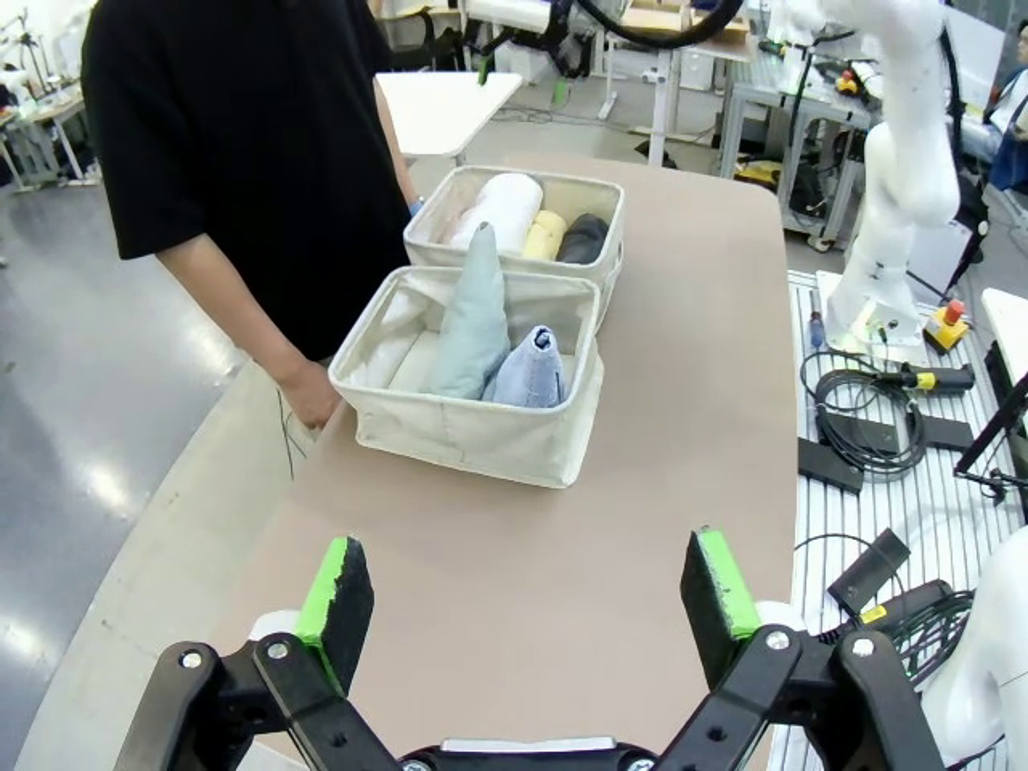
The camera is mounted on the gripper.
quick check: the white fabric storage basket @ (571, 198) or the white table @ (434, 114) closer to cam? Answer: the white fabric storage basket
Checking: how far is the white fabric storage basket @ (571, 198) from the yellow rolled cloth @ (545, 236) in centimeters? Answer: approximately 8.7 centimetres
